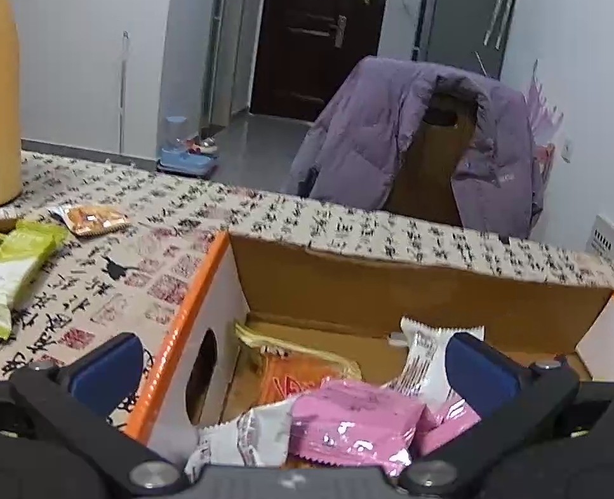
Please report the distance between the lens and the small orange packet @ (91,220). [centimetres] Looks like 44.2 centimeters.
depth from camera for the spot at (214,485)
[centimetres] The depth is 5.8 centimeters.
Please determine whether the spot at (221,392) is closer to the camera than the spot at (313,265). yes
